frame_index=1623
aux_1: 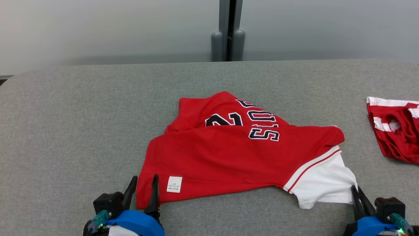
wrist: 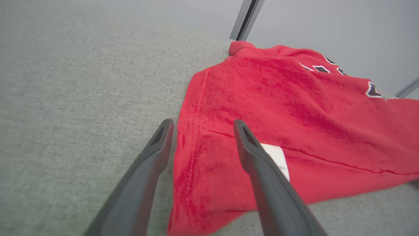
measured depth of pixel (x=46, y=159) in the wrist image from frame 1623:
9 centimetres
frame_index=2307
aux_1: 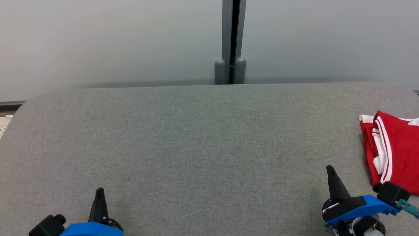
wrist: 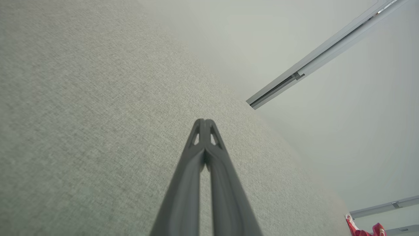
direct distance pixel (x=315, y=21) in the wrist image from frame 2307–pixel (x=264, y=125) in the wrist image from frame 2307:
44 centimetres
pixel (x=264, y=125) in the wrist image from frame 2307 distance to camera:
40 centimetres
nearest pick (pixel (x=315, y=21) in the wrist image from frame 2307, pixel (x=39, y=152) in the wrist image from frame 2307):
Pixel (x=39, y=152) in the wrist image from frame 2307
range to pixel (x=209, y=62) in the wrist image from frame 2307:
69 centimetres
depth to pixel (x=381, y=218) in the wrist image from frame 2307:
101 centimetres
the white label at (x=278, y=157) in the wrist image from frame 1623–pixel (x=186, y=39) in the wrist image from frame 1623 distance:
23 centimetres
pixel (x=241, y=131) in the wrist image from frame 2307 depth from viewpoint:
30 centimetres
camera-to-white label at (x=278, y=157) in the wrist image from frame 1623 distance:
13 centimetres
